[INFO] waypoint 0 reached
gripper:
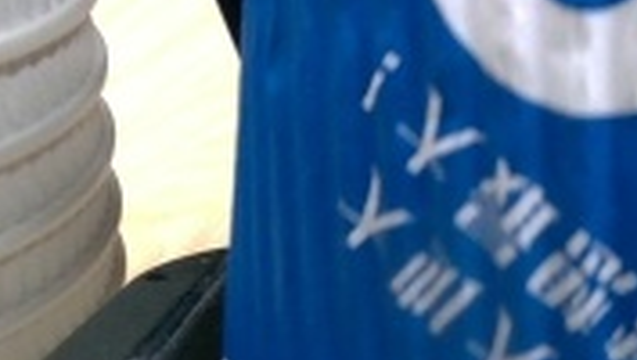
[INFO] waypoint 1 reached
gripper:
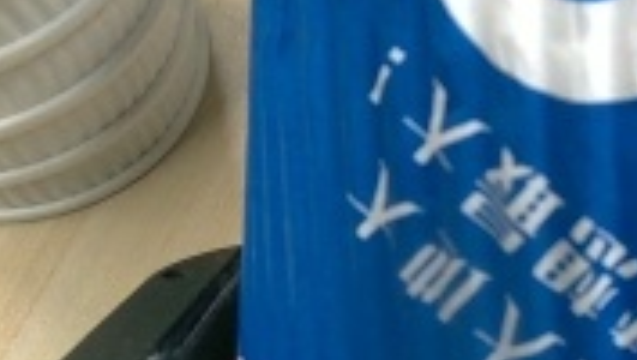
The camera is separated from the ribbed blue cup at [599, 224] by 4.3 centimetres.
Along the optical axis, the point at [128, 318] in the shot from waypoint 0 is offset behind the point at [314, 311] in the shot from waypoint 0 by 2.5 centimetres.
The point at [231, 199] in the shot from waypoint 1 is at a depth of 17.2 centimetres.
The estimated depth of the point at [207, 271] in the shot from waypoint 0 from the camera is 9.5 centimetres.
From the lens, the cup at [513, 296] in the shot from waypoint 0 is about 5.2 centimetres away.
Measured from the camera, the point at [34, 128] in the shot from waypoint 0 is 12.1 centimetres away.
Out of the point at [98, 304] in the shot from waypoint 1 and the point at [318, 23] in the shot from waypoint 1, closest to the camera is the point at [318, 23] in the shot from waypoint 1.
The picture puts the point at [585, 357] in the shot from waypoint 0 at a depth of 5.1 centimetres.
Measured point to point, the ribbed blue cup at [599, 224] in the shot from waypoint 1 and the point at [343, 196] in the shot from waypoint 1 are 1.6 centimetres apart.
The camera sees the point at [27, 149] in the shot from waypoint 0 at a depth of 12.1 centimetres.
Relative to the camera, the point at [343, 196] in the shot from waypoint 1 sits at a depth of 4.9 centimetres.
